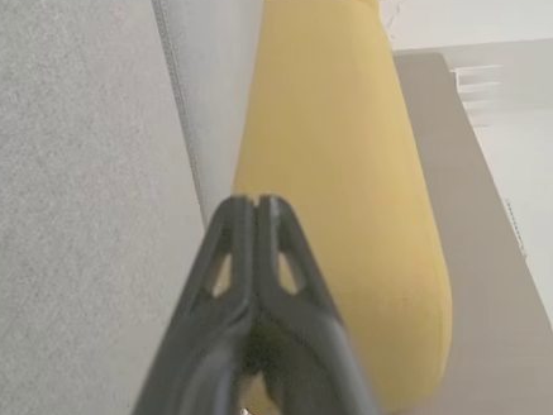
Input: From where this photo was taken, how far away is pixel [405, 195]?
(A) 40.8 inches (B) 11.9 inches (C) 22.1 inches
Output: (A)
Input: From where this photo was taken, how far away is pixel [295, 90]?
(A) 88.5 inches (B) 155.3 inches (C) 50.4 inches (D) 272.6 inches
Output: (C)
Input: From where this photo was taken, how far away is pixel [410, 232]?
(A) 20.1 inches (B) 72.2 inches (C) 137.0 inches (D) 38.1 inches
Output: (D)
